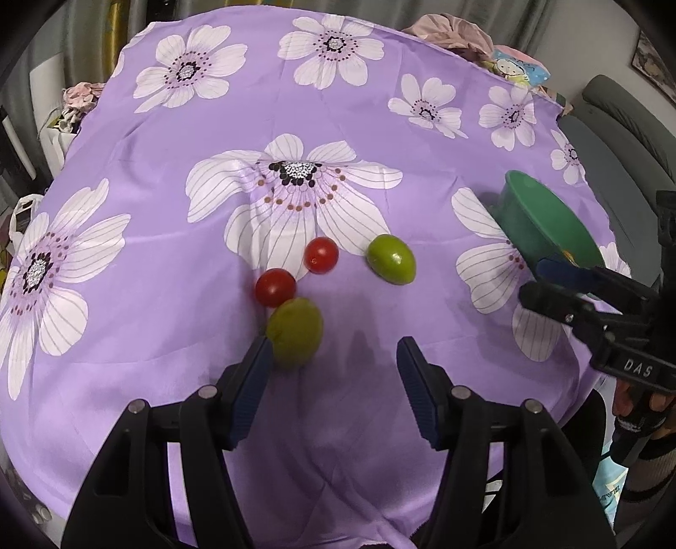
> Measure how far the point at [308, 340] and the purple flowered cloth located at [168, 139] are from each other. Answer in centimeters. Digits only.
34.4
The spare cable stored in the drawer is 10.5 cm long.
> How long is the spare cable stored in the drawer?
The spare cable is 10.5 cm long.
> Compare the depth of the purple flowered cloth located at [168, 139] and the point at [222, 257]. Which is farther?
purple flowered cloth located at [168, 139]
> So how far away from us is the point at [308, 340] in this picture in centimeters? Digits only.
14.6
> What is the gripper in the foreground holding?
Nothing; its jaws are open
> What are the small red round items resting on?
A purple cloth with white flowers
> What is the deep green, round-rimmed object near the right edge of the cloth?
It is a green bowl.
